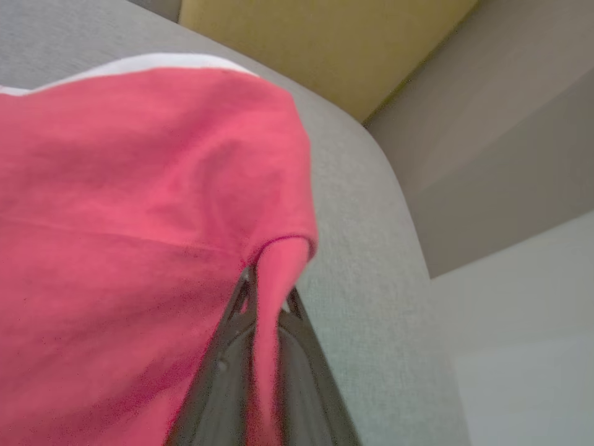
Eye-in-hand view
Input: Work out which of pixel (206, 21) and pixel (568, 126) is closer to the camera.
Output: pixel (568, 126)
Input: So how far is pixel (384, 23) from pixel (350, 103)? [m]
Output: 0.100
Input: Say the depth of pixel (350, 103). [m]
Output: 0.440
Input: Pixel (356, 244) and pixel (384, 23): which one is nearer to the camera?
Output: pixel (356, 244)
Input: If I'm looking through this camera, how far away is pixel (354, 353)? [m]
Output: 0.183
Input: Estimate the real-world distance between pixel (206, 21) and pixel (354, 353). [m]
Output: 0.406
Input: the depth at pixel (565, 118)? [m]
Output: 0.321
